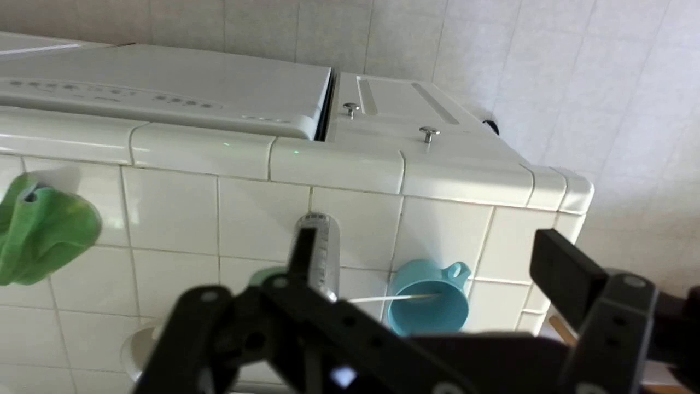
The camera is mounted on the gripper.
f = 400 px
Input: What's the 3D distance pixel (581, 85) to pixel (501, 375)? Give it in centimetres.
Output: 147.6 centimetres or so.
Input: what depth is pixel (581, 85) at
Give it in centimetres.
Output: Somewhere near 131.0 centimetres.
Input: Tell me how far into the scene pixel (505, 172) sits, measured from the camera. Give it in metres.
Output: Pixel (505, 172) sits about 0.496 metres away.
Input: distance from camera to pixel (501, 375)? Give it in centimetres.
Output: I'd estimate 8.4 centimetres.
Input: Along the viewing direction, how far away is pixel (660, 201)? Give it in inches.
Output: About 58.9 inches.
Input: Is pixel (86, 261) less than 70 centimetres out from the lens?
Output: Yes
